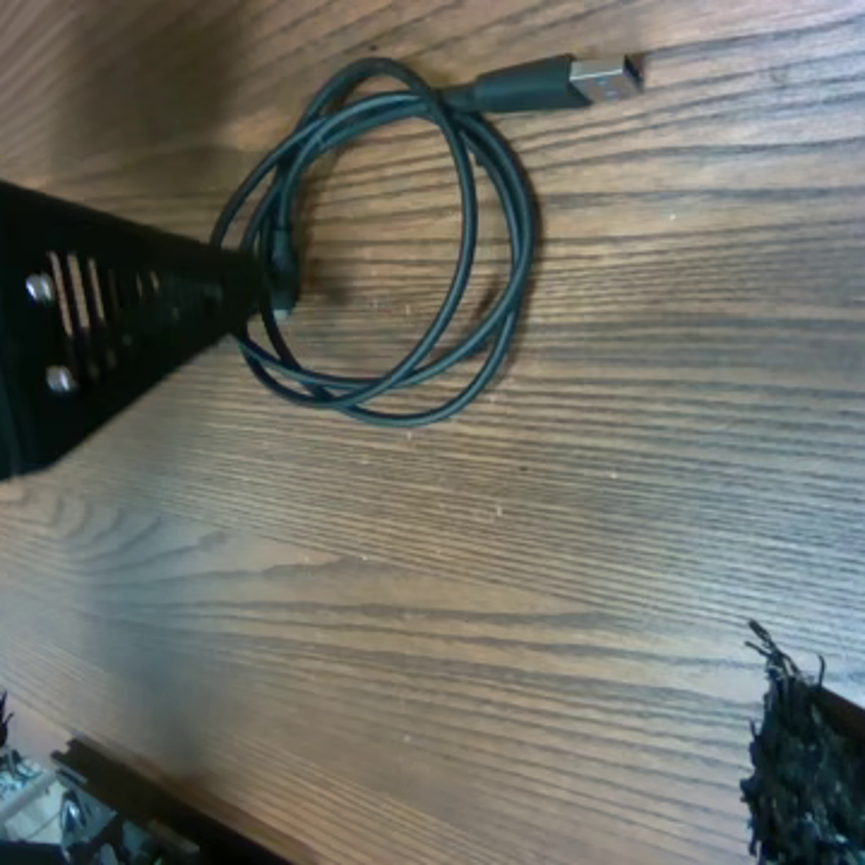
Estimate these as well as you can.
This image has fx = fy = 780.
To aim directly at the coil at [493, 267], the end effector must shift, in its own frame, up.
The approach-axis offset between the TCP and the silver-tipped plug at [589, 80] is 12.1 centimeters.
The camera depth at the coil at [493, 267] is 22.0 centimeters.
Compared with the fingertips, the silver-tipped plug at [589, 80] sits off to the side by 4.6 centimeters to the right.
